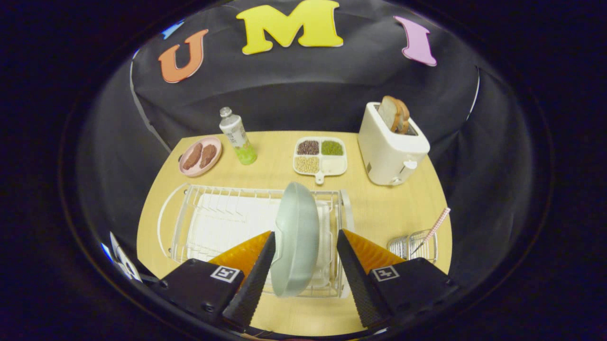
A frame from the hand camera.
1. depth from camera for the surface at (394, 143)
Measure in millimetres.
306 millimetres
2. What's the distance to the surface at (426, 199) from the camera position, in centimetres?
39.0 centimetres
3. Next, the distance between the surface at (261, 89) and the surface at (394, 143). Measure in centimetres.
52.5 centimetres
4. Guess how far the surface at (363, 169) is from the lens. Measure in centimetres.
47.6 centimetres
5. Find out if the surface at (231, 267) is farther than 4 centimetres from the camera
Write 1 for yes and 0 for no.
1
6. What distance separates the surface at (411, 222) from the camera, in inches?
13.6 inches
